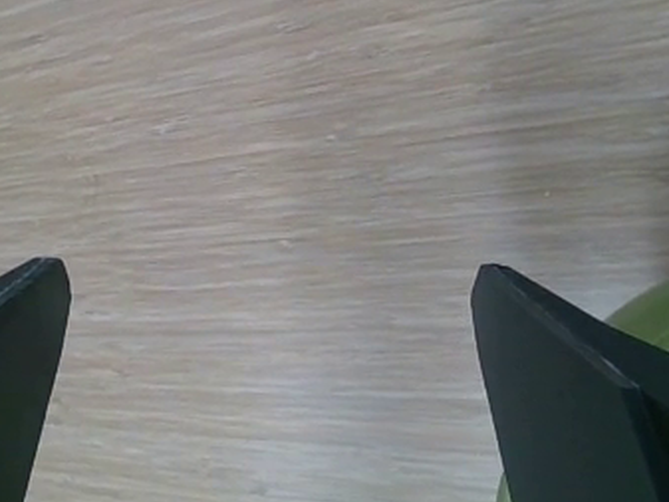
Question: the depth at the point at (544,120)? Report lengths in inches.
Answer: 13.1 inches

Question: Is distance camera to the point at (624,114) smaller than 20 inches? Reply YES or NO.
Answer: YES

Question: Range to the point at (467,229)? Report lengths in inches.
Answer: 13.8 inches

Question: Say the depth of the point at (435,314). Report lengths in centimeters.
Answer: 35.8 centimeters

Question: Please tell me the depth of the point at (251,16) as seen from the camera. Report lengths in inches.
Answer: 15.4 inches

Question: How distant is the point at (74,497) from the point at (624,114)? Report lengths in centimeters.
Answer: 36.6 centimeters

